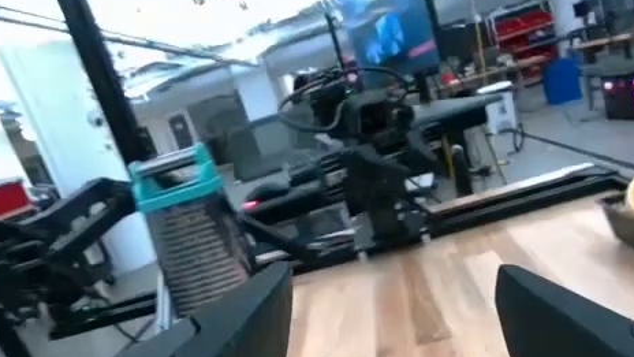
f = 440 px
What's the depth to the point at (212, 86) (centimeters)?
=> around 496.3 centimeters
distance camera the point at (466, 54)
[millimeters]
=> around 4919 millimeters
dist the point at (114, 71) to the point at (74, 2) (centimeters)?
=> around 10.7 centimeters
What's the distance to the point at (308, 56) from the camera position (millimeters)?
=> around 5031 millimeters
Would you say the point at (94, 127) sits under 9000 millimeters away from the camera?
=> yep
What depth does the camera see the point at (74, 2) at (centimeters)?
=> around 70.3 centimeters
